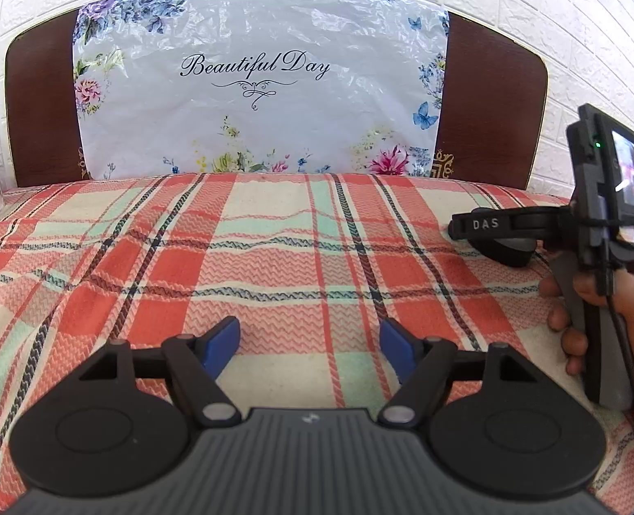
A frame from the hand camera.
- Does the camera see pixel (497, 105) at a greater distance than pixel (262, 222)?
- Yes.
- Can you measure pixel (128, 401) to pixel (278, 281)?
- 0.125m.
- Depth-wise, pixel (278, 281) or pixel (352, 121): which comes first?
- Pixel (278, 281).
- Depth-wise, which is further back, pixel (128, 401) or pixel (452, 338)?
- Pixel (452, 338).
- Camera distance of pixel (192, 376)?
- 0.071m.
